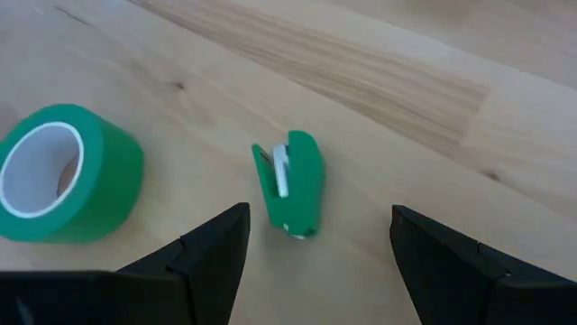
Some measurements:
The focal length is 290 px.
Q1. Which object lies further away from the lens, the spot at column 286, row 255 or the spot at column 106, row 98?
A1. the spot at column 106, row 98

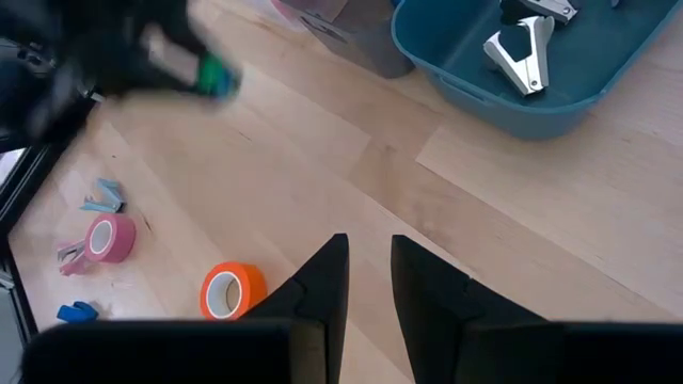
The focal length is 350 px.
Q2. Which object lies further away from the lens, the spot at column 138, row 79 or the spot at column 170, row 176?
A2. the spot at column 170, row 176

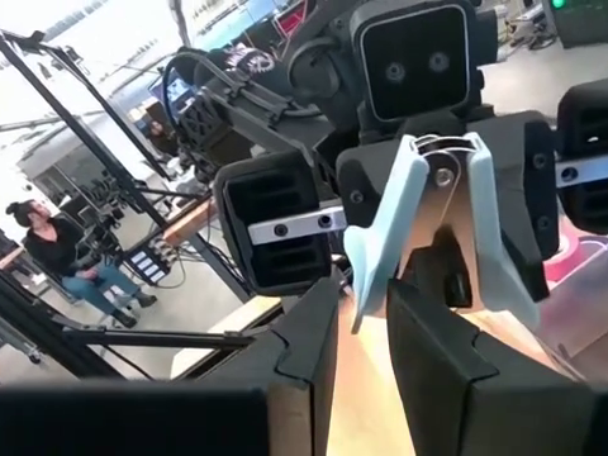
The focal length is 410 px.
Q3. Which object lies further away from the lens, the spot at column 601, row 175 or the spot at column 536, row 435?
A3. the spot at column 601, row 175

